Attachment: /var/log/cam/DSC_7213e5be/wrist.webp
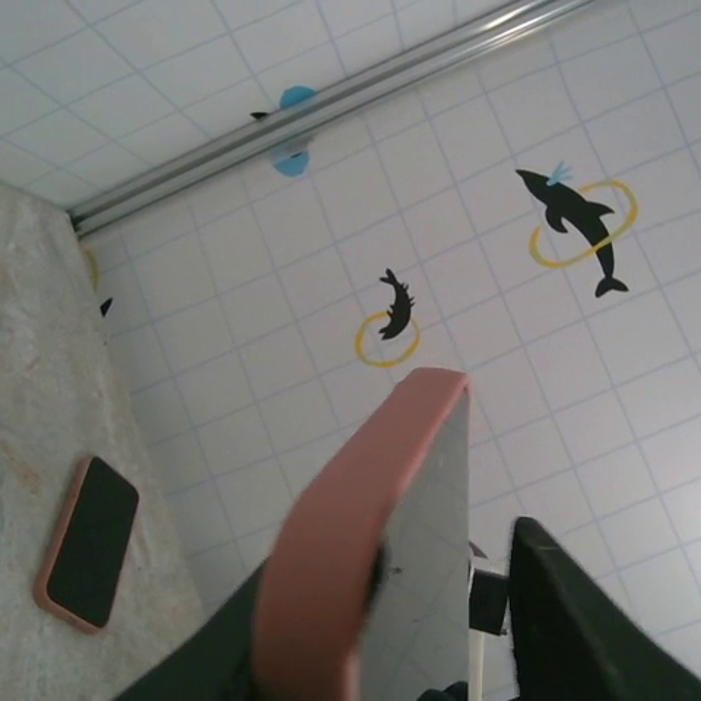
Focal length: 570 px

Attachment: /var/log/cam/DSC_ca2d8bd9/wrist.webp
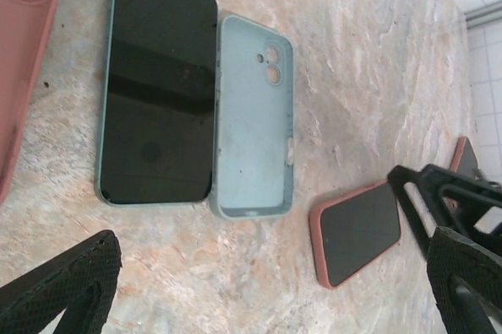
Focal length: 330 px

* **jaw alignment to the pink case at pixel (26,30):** 12 cm to the left; 4 cm up
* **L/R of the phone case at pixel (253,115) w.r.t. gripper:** Left
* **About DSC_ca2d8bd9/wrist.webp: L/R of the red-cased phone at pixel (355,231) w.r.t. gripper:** Right
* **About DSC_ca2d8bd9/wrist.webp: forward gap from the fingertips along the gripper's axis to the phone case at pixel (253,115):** 17 cm
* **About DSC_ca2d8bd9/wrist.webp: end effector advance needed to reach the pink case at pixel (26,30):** 9 cm
